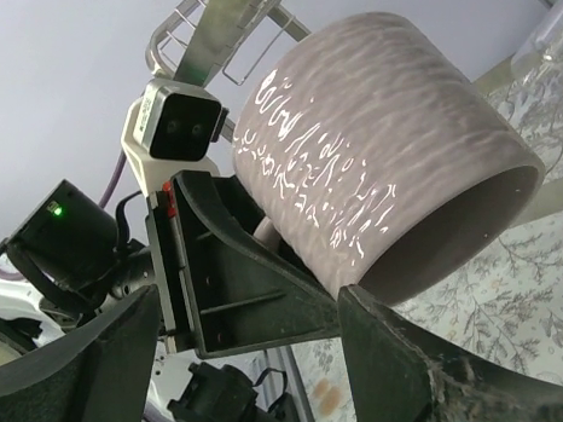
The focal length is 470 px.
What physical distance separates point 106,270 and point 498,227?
0.230 m

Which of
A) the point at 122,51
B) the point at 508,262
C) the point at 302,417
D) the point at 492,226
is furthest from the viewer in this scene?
the point at 122,51

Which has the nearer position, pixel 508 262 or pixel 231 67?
pixel 508 262

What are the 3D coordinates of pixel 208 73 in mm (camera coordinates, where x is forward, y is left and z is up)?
(451, 70, 130)

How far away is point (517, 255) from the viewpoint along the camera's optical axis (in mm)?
468

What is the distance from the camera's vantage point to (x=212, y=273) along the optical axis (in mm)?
246

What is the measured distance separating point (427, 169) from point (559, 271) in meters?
0.329

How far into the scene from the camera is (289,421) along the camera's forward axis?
1.901ft

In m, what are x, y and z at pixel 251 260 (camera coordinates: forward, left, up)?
(0.233, 0.015, -0.025)

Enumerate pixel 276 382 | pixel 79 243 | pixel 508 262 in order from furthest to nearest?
pixel 276 382
pixel 508 262
pixel 79 243

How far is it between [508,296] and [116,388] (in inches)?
16.62

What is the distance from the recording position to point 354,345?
0.130m

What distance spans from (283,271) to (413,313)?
1.218 ft

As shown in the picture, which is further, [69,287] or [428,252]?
[69,287]

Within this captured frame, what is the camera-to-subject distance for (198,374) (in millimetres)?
516

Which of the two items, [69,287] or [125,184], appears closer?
[69,287]

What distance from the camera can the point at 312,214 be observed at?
0.173 m

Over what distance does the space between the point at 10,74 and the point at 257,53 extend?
15.72 inches

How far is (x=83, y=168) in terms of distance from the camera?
0.779 meters

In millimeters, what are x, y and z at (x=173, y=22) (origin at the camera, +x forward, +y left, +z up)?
(499, 114, 198)

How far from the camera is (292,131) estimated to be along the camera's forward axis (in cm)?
17.7

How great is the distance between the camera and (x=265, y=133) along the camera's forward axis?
186mm
